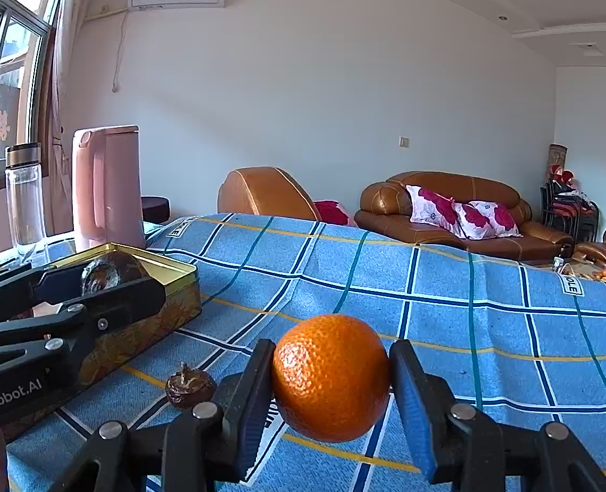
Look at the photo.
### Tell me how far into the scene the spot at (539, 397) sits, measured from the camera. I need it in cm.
20.9

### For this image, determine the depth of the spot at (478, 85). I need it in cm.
281.2

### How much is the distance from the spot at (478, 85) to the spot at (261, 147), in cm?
237.0

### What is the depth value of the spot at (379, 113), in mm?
2665

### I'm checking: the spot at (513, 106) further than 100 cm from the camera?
yes

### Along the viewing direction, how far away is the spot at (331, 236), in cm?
46.9

